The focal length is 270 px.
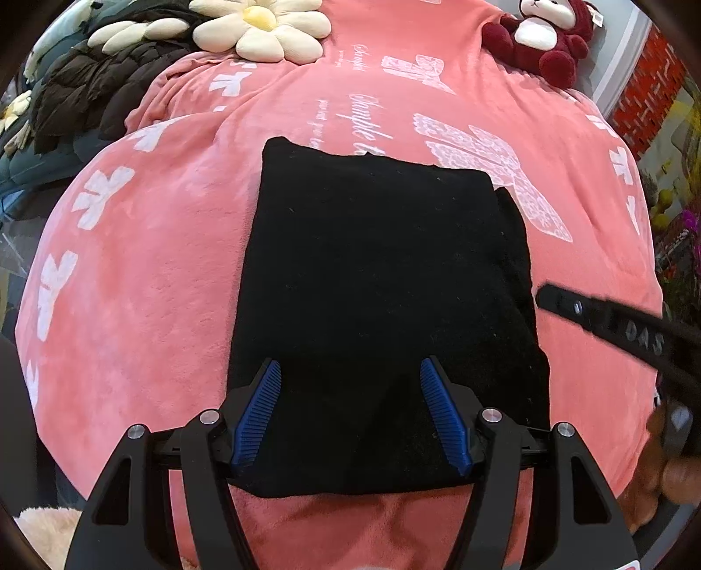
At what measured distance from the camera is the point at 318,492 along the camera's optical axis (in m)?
0.115

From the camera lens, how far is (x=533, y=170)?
378 millimetres

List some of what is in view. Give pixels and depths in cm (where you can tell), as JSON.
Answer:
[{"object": "black folded garment", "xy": [376, 280], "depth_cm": 14.7}, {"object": "daisy-shaped cushion", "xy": [262, 31]}, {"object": "pink blanket", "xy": [145, 272], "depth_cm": 18.6}, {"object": "dark puffy jacket", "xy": [96, 83]}]

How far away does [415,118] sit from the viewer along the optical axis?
0.350 meters

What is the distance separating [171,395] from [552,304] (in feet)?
0.831

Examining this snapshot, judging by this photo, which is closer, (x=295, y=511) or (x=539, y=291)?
(x=295, y=511)

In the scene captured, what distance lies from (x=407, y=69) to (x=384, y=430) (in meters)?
0.952

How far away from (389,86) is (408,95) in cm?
6.8

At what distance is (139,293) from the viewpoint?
17.5 centimetres

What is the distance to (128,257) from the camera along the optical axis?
7.76 inches

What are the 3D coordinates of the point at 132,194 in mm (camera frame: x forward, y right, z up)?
(248, -283, 127)

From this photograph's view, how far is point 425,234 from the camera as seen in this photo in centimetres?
16.2

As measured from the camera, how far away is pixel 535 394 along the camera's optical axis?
5.09 inches

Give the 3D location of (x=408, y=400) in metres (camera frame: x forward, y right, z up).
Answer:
(0.128, 0.029, -0.054)

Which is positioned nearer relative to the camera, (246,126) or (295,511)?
(295,511)

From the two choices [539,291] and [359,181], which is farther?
[359,181]

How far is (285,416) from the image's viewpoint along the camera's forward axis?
0.401 ft

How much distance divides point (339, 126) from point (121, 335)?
0.330m
